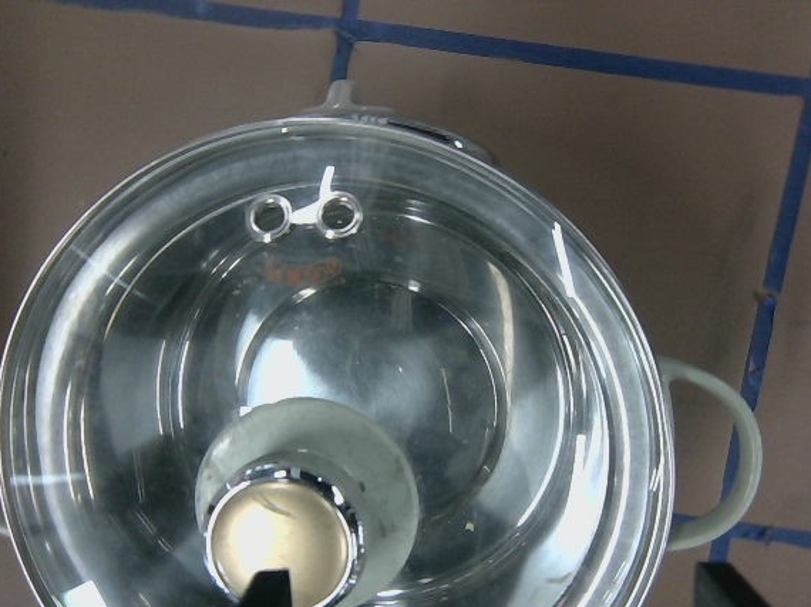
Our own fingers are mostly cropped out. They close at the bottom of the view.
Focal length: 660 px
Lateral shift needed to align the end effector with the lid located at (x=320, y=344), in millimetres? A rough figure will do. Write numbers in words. sixty-nine millimetres left
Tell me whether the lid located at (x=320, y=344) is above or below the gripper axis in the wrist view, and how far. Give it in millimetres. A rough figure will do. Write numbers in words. thirty-eight millimetres up
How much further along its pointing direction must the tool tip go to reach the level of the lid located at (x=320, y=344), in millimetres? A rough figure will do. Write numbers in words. one hundred sixty-two millimetres
